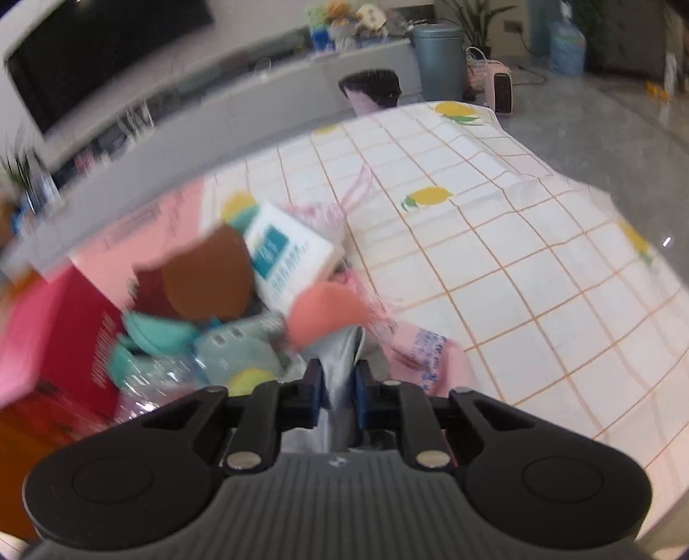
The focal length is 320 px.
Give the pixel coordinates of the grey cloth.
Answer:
(340,358)

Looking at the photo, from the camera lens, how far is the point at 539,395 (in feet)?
0.54

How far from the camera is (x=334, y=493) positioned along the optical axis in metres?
0.05

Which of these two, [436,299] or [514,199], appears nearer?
[436,299]

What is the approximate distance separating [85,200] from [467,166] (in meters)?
1.92

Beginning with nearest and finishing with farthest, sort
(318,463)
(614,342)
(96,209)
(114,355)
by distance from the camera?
(318,463), (614,342), (114,355), (96,209)

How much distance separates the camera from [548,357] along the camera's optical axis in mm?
176

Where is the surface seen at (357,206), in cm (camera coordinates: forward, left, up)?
(31.2, -1.8, 8.3)

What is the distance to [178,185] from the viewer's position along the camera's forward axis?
1438mm

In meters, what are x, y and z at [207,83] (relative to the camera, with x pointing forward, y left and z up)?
(1.358, 0.702, 1.102)

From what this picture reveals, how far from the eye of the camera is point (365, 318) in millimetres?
199

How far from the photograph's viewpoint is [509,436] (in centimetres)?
6.3

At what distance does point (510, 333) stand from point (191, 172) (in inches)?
65.92

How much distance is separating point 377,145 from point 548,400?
337 mm

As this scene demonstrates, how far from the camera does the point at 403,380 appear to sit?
0.638 ft

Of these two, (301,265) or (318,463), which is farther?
(301,265)

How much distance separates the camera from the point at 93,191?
1.33 metres

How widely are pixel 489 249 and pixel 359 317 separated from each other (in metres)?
0.13
